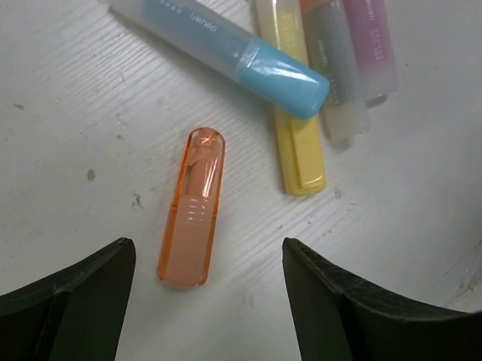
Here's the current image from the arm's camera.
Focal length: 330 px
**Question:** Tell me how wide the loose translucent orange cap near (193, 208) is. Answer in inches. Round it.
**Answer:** I'd say 1 in.

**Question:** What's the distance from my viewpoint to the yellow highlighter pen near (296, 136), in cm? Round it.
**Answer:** It's about 18 cm away.

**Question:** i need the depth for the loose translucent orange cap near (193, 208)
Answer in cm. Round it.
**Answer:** The camera is 17 cm from the loose translucent orange cap near (193, 208).

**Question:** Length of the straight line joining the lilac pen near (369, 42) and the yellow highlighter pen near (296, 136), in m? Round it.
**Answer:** Roughly 0.07 m.

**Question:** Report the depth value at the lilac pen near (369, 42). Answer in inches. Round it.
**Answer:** 7 in.

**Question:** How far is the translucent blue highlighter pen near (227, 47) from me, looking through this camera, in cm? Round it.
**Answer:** About 16 cm.

